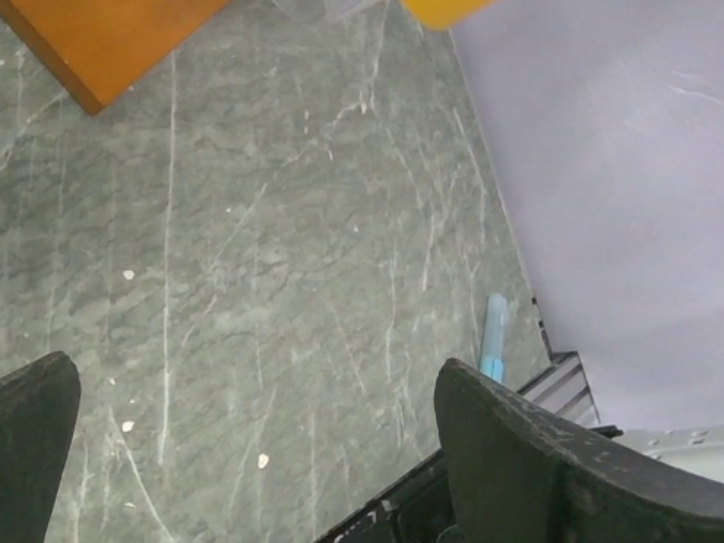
Range to point (300,97) (meters)? Digits only.
=> 0.533
Need the closer of point (253,208) and point (657,224) to the camera.
=> point (253,208)
Give the depth of point (326,142) relative to the camera. [meters] Digits only.
=> 0.547
Measure how far point (581,369) and point (657,224) are from each other. [meters] Digits only.
=> 0.194
Need the farther of point (581,369) and point (157,142) from the camera.
=> point (581,369)
From where this photo was taken, how far away is point (265,534) (meters)? Digits only.
=> 0.420
Kindly provide the distance between point (157,142) and point (265,534). [meters] Digits only.
=> 0.278
